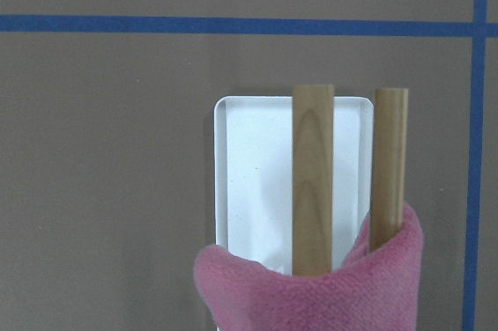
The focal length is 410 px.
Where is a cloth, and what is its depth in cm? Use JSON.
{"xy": [322, 312], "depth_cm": 14.4}
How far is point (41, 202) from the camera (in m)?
0.259
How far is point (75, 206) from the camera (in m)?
0.263
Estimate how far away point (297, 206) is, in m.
0.146
